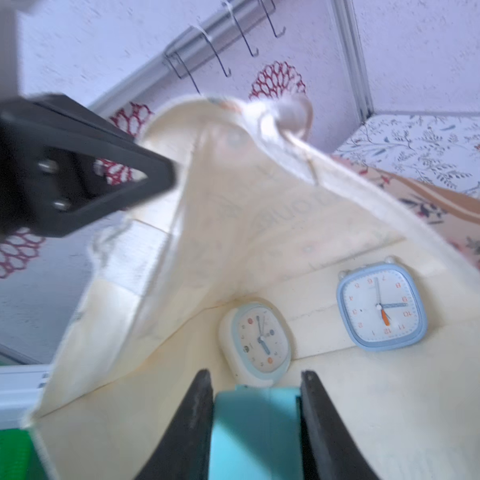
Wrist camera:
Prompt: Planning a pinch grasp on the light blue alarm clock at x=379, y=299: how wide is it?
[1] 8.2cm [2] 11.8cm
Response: [1]

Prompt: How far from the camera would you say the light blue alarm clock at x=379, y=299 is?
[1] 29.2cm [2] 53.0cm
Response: [1]

